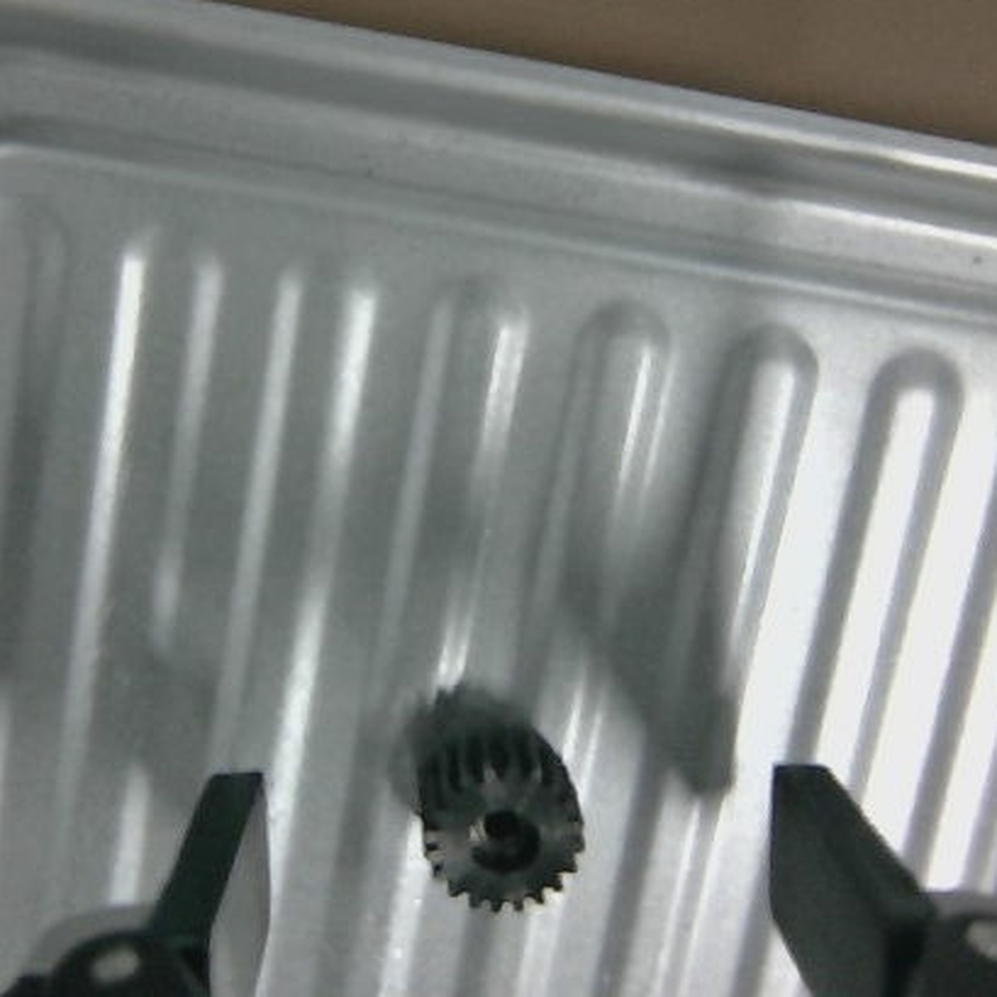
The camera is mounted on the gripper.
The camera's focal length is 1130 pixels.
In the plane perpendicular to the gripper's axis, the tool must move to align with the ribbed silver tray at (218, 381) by 4 cm to the left and 6 cm up.
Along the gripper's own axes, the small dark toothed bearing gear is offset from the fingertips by 0 cm to the left, 1 cm up and 1 cm back.
